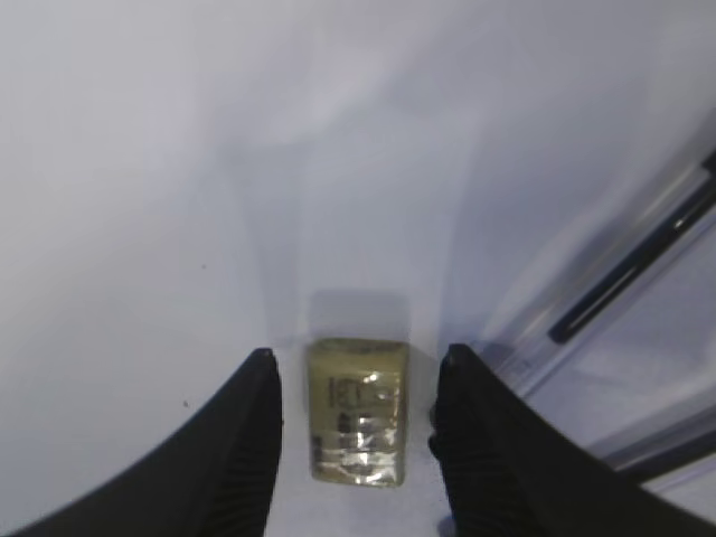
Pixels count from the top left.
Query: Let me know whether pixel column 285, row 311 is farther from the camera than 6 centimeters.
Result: yep
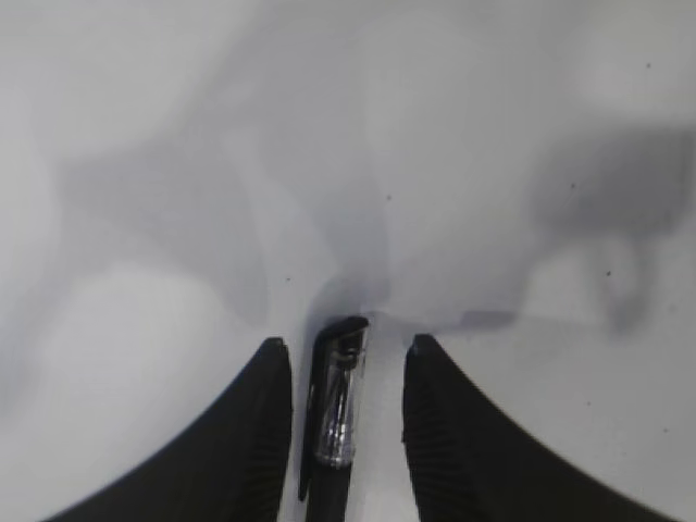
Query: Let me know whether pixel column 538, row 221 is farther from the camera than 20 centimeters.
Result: nope
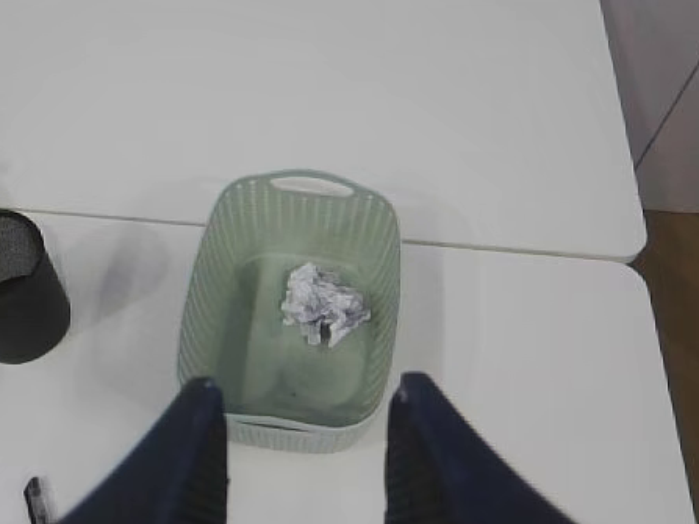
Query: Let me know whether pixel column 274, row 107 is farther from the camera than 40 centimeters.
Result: yep
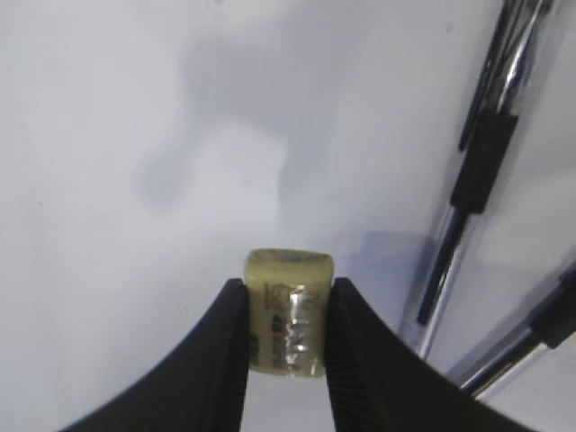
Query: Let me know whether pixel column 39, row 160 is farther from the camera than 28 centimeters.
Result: nope
